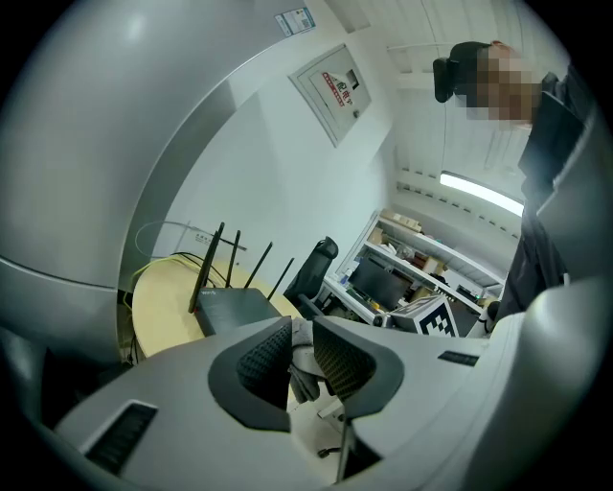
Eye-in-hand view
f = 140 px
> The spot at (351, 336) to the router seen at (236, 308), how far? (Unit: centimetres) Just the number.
37.9
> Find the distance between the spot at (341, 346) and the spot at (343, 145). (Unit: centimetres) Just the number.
109.3
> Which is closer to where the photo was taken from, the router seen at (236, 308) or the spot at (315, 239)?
router seen at (236, 308)
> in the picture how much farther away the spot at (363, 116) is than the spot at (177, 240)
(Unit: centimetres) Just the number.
33.2
